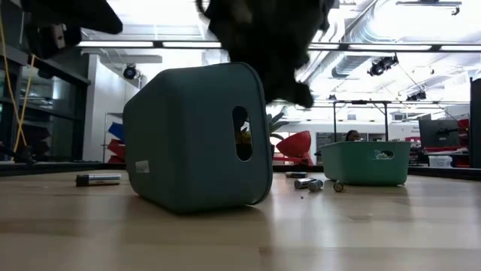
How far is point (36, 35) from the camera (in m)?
0.254
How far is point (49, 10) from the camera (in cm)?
21.9
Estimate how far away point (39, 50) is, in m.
0.263
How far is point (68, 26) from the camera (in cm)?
29.8
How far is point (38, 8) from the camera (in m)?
0.219
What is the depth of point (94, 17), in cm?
21.9
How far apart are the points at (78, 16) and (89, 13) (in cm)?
1.4
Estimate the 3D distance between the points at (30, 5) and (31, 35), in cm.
4.5
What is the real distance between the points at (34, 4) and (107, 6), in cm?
6.0
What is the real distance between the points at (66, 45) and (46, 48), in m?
0.020
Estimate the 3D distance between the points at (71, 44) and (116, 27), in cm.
11.5
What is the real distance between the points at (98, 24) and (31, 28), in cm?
9.8
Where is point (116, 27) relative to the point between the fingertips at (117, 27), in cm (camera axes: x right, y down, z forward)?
0.0, 0.2, -0.4
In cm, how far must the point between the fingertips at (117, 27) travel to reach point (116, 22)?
0.5
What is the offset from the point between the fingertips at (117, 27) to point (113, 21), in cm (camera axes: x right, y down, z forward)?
-0.1, -0.3, -0.6
